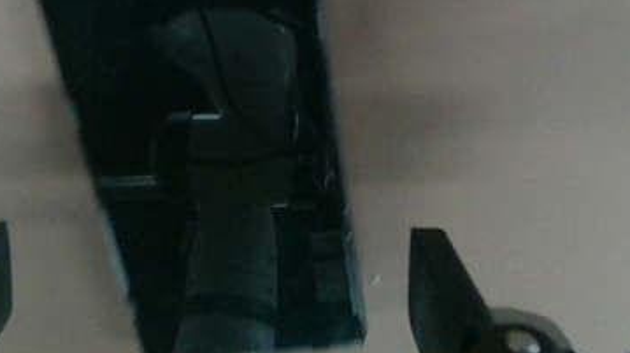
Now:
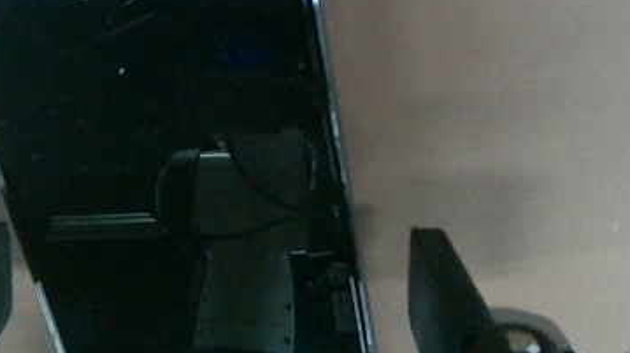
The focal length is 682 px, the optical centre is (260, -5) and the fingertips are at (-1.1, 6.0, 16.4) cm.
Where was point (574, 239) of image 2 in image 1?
[519, 147]
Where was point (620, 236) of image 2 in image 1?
[558, 145]
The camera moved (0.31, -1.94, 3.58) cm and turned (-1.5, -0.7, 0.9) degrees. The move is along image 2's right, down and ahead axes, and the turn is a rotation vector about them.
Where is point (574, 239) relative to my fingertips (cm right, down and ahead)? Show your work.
Same point in image 1: (519, 147)
Lens distortion: small
Without the rotation = (519, 147) rotated by (1.5, 0.7, -0.9) degrees = (529, 125)
Disparity in y = 125 - 239 = -114 px
Pixels from centre = 125 - (-5) = 130 px
Depth = (focal length · move down - pixels from centre · move ahead) / disparity = (682 · (-1.94) - 130 · 3.58) / (-114) = (-1323.08 - 465.4) / (-114) = -1788.48 / (-114) = 15.7 cm
Right of the camera = (x - centre x) · depth / focal length = (574 - 260) · 15.7 / 682 = 7.2 cm
Down from the camera = (y - centre y) · depth / focal length = (239 - (-5)) · 15.7 / 682 = 5.6 cm
Offset = (right, down, depth) - fingertips = (7.2, 5.6, 15.7) - (-1.1, 6.0, 16.4) = (8.3, -0.4, -0.7) cm
Between the fingers? no
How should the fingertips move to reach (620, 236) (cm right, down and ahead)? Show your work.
Same point in image 1: (558, 145)
Lens distortion: small
Without the rotation = (558, 145) rotated by (1.5, 0.7, -0.9) degrees = (569, 122)
Disparity in y = 122 - 236 = -114 px
Pixels from centre = 122 - (-5) = 127 px
Depth = (focal length · move down - pixels from centre · move ahead) / disparity = (682 · (-1.94) - 127 · 3.58) / (-114) = (-1323.08 - 454.66) / (-114) = -1777.74 / (-114) = 15.6 cm
Right of the camera = (x - centre x) · depth / focal length = (620 - 260) · 15.6 / 682 = 8.2 cm
Down from the camera = (y - centre y) · depth / focal length = (236 - (-5)) · 15.6 / 682 = 5.5 cm
Offset = (right, down, depth) - fingertips = (8.2, 5.5, 15.6) - (-1.1, 6.0, 16.4) = (9.3, -0.5, -0.8) cm
Between the fingers? no
